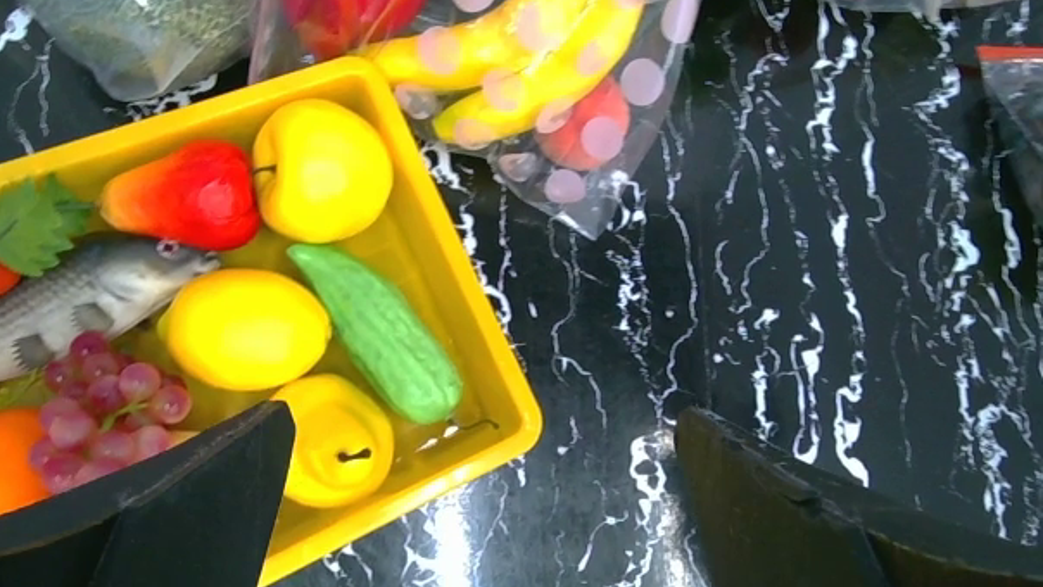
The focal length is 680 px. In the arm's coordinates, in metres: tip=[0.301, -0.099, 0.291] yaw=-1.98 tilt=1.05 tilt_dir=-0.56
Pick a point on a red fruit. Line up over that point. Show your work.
Red fruit: at (192, 197)
Going straight down, the gripper lands at: (380, 432)
Error right in the picture: about -0.103 m
Error up in the picture: about 0.119 m
Picture right, in the arm's axes = (cos(yaw), sin(yaw)) = (cos(-1.98), sin(-1.98)) = (-0.398, -0.917)
Picture up, in the arm's axes = (-sin(yaw), cos(yaw)) = (0.917, -0.398)
Move = error right * picture right + error up * picture up = -0.103 * (-0.398, -0.917) + 0.119 * (0.917, -0.398) = (0.150, 0.047) m
Target = tip + move = (0.301, -0.099) + (0.150, 0.047) = (0.451, -0.052) m
Distance to move = sqrt(0.150^2 + 0.047^2) = 0.157 m
Lined up already (within 0.02 m)? 0.157 >= 0.02, so no
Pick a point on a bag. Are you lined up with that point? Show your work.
Bag: at (527, 33)
Going straight down, the gripper lands at: (380, 432)
Error right in the picture: about 0.063 m
Error up in the picture: about 0.209 m
Picture right, in the arm's axes = (cos(yaw), sin(yaw)) = (cos(-1.98), sin(-1.98)) = (-0.398, -0.917)
Picture up, in the arm's axes = (-sin(yaw), cos(yaw)) = (0.917, -0.398)
Move = error right * picture right + error up * picture up = 0.063 * (-0.398, -0.917) + 0.209 * (0.917, -0.398) = (0.167, -0.141) m
Target = tip + move = (0.301, -0.099) + (0.167, -0.141) = (0.468, -0.240) m
Distance to move = sqrt(0.167^2 + (-0.141)^2) = 0.219 m
Lined up (within 0.02 m)? 0.219 >= 0.02, so no
